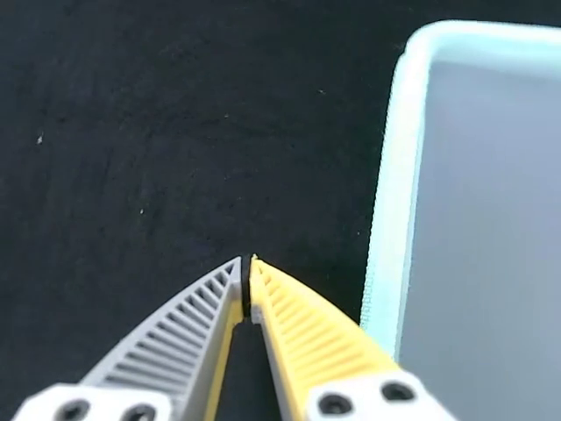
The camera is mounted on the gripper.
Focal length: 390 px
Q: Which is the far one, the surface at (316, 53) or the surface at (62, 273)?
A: the surface at (316, 53)
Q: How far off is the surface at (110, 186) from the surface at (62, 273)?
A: 3.9 cm
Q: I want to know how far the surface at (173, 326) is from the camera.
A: 9.3 cm
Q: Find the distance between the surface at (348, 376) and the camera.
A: 8.0 cm
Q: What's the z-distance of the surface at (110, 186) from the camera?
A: 16.6 cm
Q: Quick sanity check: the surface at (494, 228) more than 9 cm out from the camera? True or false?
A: true
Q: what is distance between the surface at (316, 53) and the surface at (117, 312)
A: 15.1 cm
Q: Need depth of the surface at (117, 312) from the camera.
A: 14.8 cm
